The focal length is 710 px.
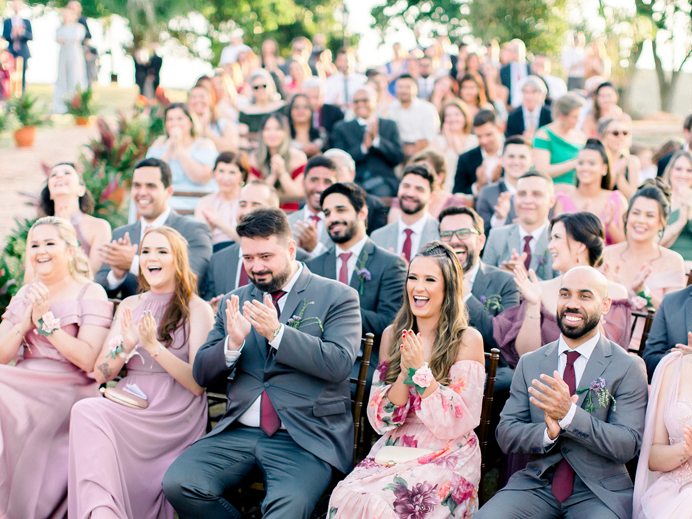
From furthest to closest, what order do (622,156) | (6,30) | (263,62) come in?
1. (6,30)
2. (263,62)
3. (622,156)

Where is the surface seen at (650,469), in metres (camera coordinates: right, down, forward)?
(1.45, 1.00, 3.37)

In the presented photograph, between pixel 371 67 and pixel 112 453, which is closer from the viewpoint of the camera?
pixel 112 453

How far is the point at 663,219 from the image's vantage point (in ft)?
16.2

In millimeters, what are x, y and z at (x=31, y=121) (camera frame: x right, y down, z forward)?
(-6201, -2728, 14143)

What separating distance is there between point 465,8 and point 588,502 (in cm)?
2282

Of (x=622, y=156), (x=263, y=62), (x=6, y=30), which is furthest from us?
(x=6, y=30)

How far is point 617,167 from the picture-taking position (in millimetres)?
6755

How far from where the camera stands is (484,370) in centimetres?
370

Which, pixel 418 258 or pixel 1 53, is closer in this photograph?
pixel 418 258

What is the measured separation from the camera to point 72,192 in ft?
19.2

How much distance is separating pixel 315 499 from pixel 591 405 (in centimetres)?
143

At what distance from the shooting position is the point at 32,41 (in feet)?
55.6

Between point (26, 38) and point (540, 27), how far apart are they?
46.9 feet

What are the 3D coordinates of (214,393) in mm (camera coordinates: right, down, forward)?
(-853, 872, 4644)

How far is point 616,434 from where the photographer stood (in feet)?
10.6

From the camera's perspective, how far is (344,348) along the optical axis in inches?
153

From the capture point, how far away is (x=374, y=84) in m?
10.6

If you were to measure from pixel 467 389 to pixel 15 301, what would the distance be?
2.84 meters

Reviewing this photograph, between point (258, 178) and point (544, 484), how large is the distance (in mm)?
4933

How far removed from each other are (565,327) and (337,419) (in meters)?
1.33

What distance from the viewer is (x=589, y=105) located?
9067 mm

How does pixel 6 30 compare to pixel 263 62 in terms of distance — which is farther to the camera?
pixel 6 30
